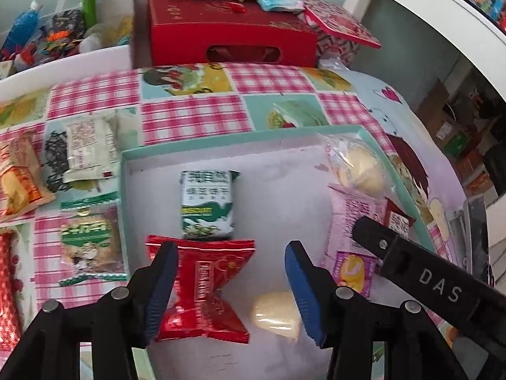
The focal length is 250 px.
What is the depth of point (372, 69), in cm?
85.5
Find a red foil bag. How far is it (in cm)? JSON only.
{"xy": [207, 265], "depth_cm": 14.7}
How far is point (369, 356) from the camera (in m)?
0.045
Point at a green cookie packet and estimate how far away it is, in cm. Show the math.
Pixel: (207, 191)
Endpoints: (182, 204), (232, 204)
Span in pixels = 232 - 182 = 50 px
True span: about 4.0 cm
Distance = focal length * true span / span in pixels = 250 * 4.0 / 50 = 20.0 cm
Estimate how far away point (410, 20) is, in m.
0.641
